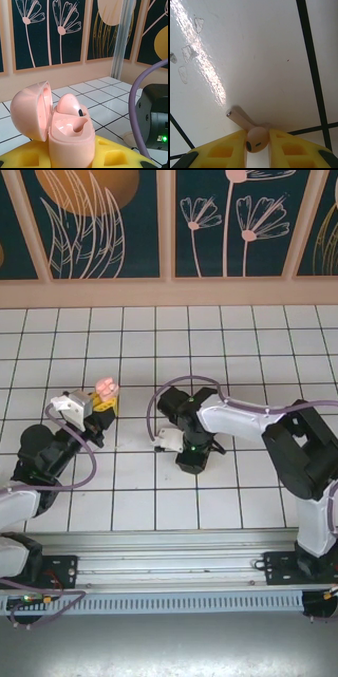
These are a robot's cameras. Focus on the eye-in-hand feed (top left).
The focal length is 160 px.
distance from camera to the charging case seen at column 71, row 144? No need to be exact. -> about 6 cm
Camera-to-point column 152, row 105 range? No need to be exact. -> about 16 cm
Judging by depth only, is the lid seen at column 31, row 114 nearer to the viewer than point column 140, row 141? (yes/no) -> yes
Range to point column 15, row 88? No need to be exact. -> about 55 cm
